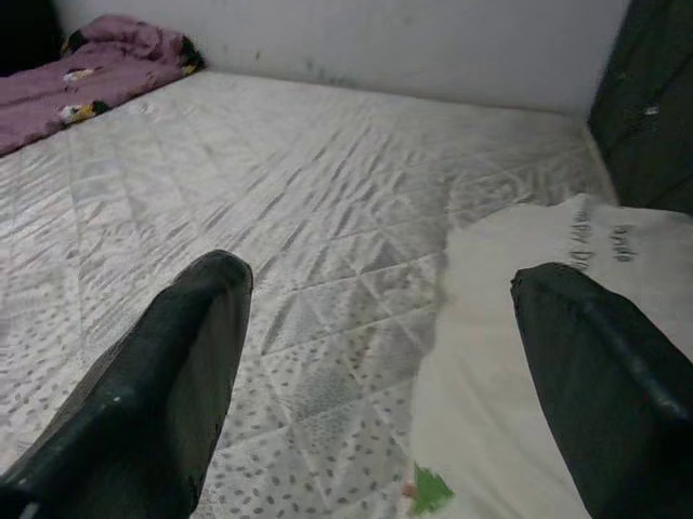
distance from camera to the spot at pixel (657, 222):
0.52 m
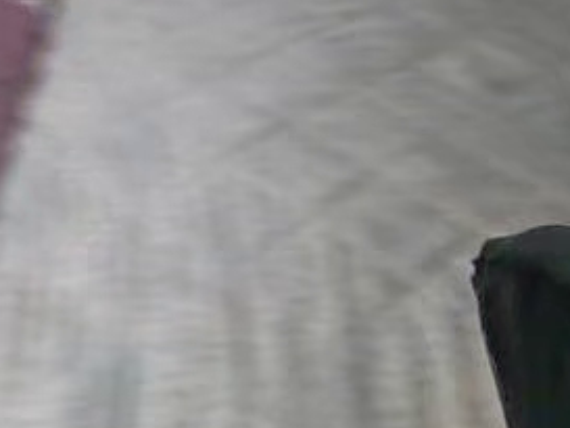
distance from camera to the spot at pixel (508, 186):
0.77 m
